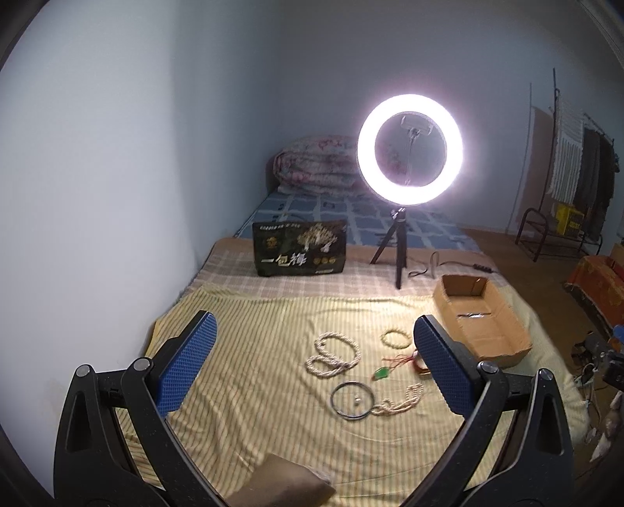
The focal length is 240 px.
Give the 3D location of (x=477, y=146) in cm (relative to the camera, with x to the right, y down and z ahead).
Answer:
(136.3, -82.8, 152.2)

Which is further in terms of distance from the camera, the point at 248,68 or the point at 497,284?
the point at 248,68

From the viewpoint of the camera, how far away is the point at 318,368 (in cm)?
38.7

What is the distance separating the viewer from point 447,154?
0.484 metres

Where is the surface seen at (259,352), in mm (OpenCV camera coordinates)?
(-98, 196, 405)

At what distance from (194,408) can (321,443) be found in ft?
0.671

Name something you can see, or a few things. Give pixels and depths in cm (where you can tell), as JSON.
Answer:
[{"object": "bed", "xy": [242, 394], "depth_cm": 32.7}, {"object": "necklaces", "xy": [332, 356]}]

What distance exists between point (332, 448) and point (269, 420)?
0.105 meters

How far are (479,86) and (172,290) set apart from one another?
2.312 m

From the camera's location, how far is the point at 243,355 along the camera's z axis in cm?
39.8

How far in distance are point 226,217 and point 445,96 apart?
1771 millimetres

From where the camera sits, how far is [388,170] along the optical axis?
515 millimetres

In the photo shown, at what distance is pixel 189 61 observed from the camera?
16.07 inches

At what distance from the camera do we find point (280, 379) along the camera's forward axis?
0.360 m

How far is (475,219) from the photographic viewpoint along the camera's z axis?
72.13 inches

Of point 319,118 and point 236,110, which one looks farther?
point 319,118

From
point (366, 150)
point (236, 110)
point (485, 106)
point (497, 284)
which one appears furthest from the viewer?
point (485, 106)

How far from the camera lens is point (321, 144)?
1.215m
